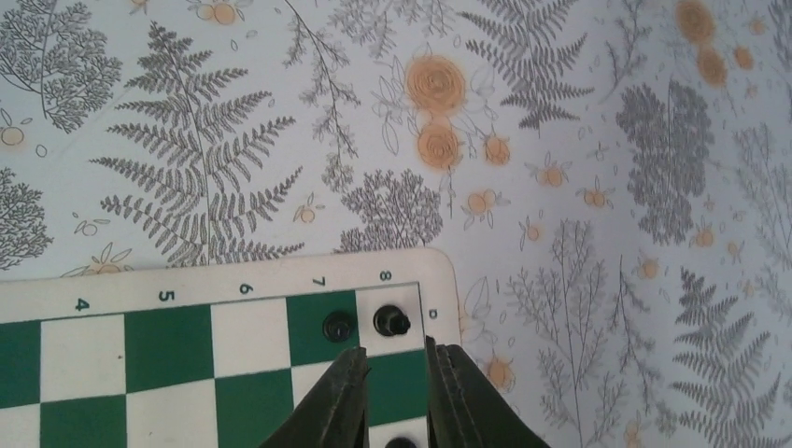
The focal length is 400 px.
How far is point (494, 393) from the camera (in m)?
0.069
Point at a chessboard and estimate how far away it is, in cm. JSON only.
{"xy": [169, 357], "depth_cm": 19.4}
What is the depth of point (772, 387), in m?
0.288
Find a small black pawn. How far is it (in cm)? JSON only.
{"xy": [391, 322], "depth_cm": 21.0}
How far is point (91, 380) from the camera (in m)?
0.185
